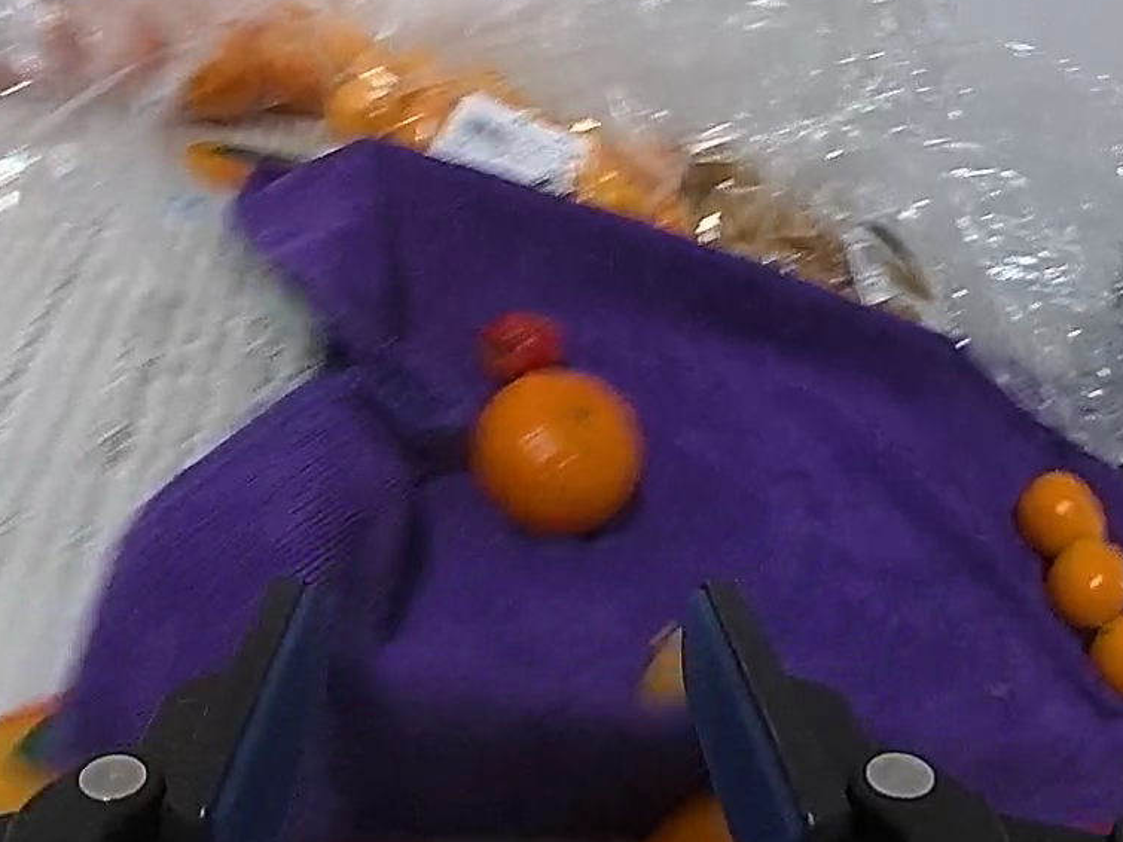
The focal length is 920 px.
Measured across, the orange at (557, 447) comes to 0.042 m.
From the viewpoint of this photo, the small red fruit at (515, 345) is 0.264 m away.
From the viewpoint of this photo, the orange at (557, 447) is 0.215 m away.
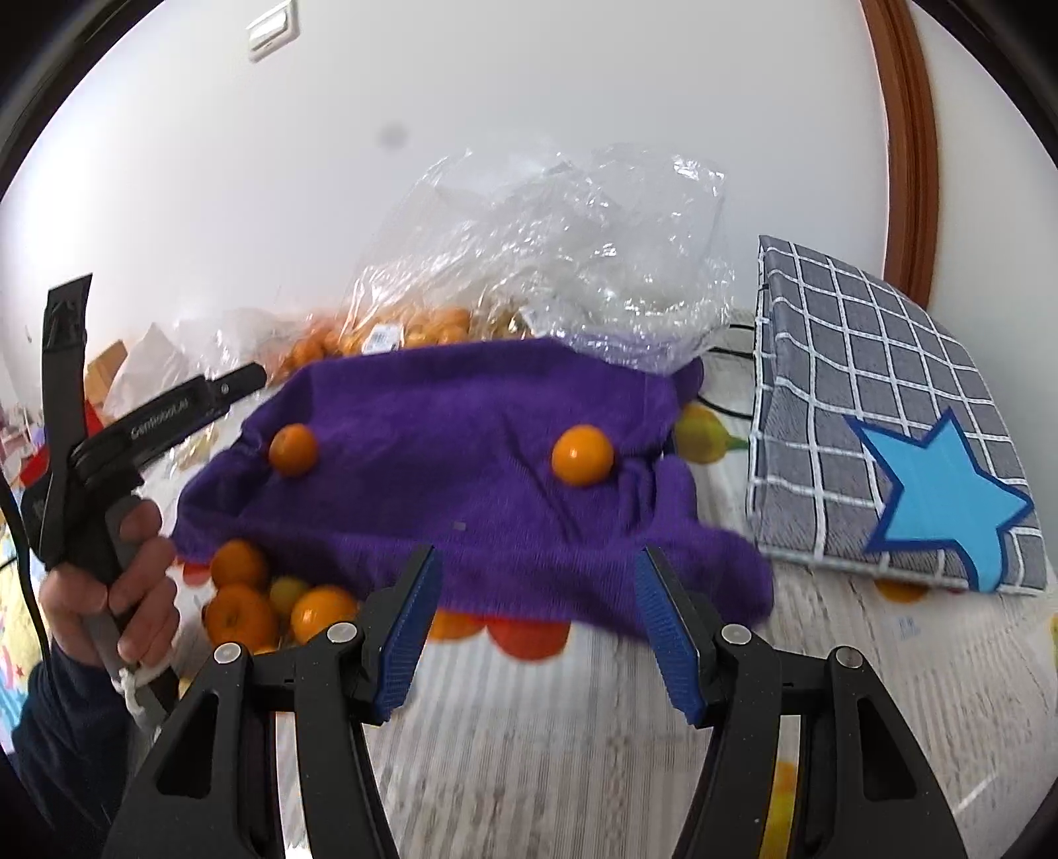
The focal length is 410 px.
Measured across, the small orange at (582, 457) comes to 0.034 m.
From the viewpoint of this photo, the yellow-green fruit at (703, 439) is 0.258 m away.
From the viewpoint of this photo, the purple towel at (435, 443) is 0.284 m away.
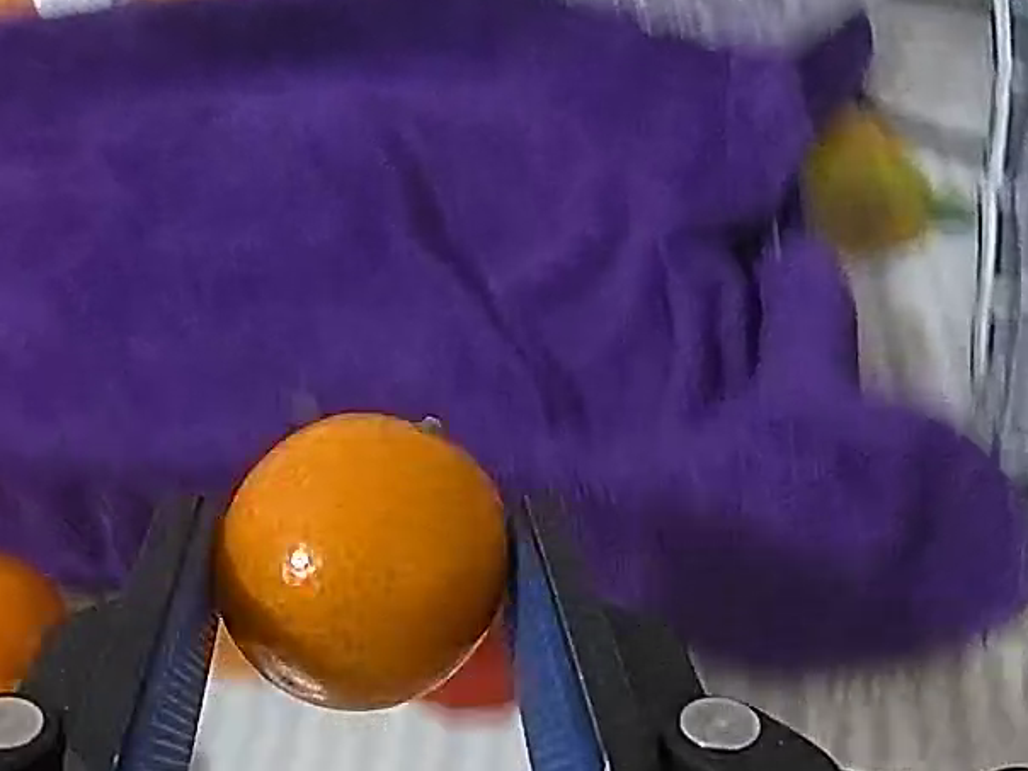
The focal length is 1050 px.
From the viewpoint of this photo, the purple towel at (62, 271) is 0.307 m away.
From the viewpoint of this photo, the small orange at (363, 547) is 0.102 m away.
